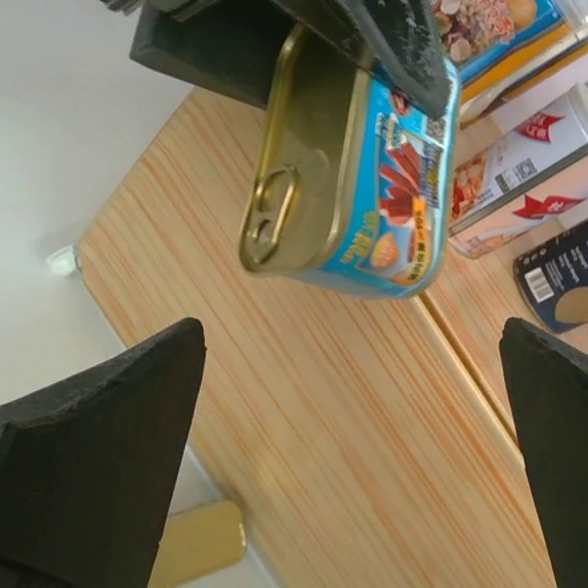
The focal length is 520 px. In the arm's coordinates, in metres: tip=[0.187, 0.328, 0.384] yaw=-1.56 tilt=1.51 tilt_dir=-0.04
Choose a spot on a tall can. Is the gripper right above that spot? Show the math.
Tall can: at (568, 152)
Spot straight below the gripper: (30, 508)
Gap right in the picture: about 0.149 m
Gap up in the picture: about 0.157 m
Picture right, in the arm's axes = (cos(yaw), sin(yaw)) = (cos(-1.56), sin(-1.56)) = (0.011, -1.000)
Picture up, in the arm's axes = (-sin(yaw), cos(yaw)) = (1.000, 0.011)
Move = gap right * picture right + gap up * picture up = 0.149 * (0.011, -1.000) + 0.157 * (1.000, 0.011) = (0.159, -0.147) m
New position = tip + move = (0.187, 0.328) + (0.159, -0.147) = (0.346, 0.181) m
Length of the move = sqrt(0.159^2 + (-0.147)^2) = 0.217 m
Lined up (within 0.02 m)? 0.217 >= 0.02, so no
